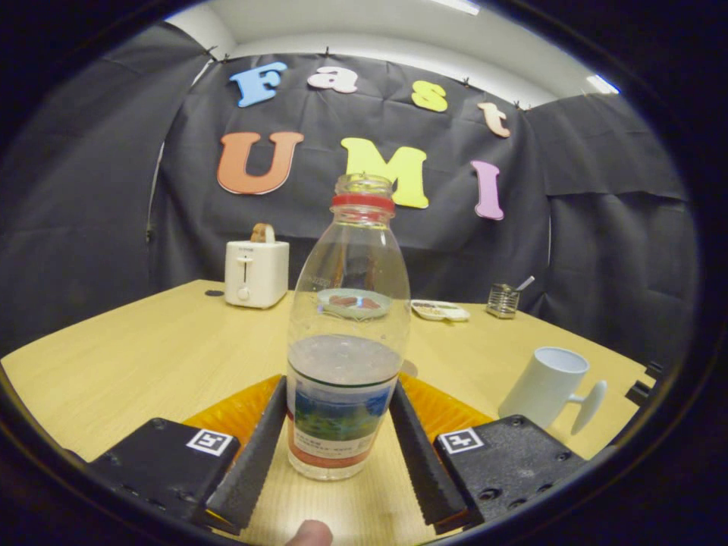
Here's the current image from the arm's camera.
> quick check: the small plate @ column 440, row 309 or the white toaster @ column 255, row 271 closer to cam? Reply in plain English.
The white toaster is closest.
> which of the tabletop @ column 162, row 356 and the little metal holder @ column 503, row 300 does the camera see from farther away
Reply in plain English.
The farther one is the little metal holder.
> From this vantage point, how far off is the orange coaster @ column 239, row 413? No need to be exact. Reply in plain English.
9 cm.
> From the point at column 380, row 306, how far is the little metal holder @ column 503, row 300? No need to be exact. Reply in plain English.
roughly 71 cm
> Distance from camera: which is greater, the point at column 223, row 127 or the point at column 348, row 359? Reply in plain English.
The point at column 223, row 127 is the farther one.
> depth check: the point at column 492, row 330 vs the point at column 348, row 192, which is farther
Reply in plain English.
The point at column 492, row 330 is the farther one.
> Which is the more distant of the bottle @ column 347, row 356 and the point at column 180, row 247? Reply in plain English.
The point at column 180, row 247 is further.
